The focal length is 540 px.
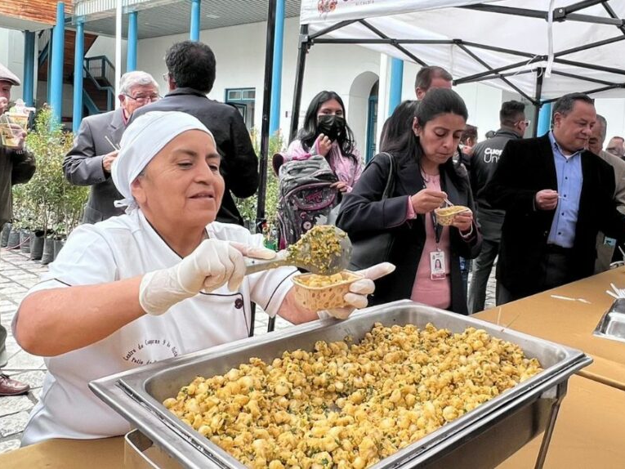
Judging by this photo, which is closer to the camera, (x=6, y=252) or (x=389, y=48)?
(x=389, y=48)

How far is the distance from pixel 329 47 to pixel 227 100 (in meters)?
4.75

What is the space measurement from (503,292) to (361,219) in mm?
1522

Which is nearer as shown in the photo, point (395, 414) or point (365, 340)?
point (395, 414)

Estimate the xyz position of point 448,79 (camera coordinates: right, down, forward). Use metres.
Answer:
(0.91, -1.04, 3.59)

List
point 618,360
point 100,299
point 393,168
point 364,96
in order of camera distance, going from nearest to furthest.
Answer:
1. point 100,299
2. point 618,360
3. point 393,168
4. point 364,96

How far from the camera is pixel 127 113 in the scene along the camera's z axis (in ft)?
12.0

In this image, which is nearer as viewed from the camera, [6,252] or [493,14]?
[493,14]

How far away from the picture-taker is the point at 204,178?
155 centimetres

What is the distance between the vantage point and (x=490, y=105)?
10.4 meters

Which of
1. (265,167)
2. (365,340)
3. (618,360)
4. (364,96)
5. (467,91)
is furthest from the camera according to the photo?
(364,96)

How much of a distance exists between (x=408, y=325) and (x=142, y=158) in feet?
3.03

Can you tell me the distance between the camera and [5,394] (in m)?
3.45

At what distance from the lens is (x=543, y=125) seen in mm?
7914

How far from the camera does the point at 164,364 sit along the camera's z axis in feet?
3.99

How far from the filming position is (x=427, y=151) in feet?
8.44

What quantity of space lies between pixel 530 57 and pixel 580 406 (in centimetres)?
379

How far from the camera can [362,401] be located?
1.28 meters

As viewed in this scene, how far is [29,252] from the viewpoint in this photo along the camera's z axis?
7.97m

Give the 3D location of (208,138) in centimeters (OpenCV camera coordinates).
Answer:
(-30, -28, 160)

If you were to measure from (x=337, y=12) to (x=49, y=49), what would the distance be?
60.2 ft

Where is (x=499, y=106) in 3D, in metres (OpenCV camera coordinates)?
(3.60, -2.46, 10.23)

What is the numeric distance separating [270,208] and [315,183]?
181 inches
